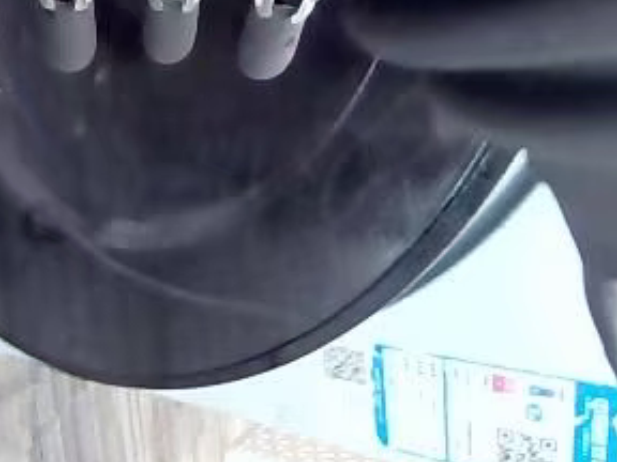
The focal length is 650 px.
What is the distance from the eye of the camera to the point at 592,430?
323 mm

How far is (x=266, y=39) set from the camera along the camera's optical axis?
149 mm

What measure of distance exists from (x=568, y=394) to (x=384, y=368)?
0.08 meters

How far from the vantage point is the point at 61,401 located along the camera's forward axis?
88.1cm

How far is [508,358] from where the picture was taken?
326 millimetres

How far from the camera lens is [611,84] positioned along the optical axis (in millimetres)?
67

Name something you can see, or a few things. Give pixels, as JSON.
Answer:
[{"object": "dark glass", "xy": [123, 238]}]

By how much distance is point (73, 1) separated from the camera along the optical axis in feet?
0.47

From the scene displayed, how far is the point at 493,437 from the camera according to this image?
1.137ft

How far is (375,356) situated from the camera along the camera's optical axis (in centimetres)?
36.0

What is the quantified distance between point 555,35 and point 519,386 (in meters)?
0.29

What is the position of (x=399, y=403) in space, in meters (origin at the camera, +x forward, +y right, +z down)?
(0.364, 0.044, 0.087)

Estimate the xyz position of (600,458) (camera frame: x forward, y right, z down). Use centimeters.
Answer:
(32.8, 12.3, 9.7)
